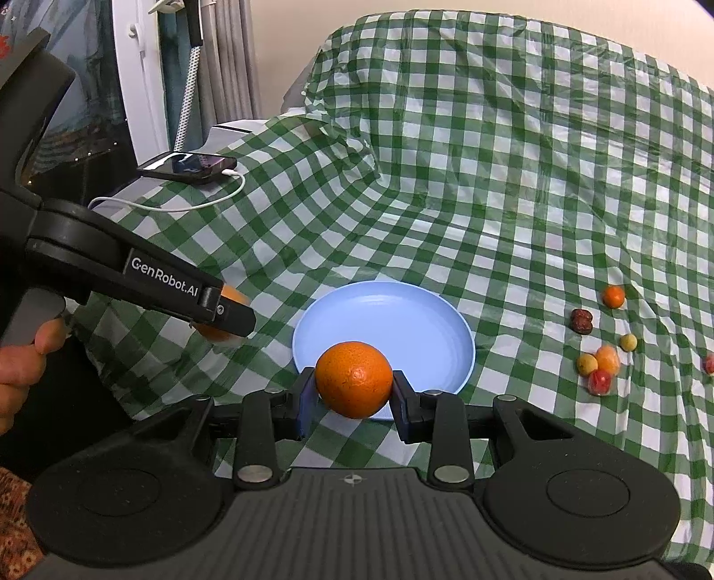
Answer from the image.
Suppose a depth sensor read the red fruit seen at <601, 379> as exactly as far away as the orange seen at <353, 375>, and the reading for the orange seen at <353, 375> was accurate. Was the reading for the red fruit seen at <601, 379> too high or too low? too low
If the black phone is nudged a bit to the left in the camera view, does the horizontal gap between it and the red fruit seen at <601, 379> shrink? no
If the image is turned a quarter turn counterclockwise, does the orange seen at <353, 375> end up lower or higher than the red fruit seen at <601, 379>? lower
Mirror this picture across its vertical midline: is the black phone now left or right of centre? right
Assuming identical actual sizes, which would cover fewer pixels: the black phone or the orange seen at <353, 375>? the black phone
